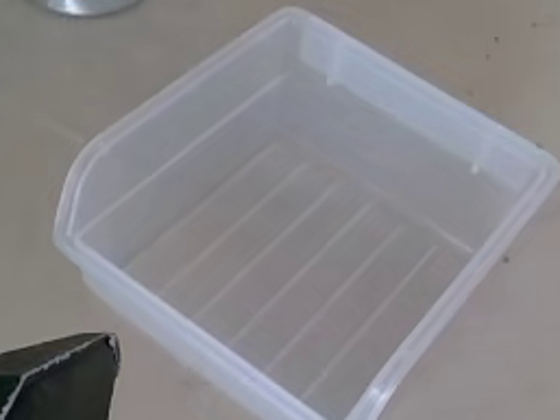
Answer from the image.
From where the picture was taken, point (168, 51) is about 33.8cm away.
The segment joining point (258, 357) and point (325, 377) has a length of 2.1cm.
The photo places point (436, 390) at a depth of 25.4cm.
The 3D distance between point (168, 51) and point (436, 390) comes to 16.8cm.
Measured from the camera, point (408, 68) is 35.1cm away.
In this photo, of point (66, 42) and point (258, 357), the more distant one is point (66, 42).
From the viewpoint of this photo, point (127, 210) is 25.7cm away.
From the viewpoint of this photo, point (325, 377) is 25.3cm away.
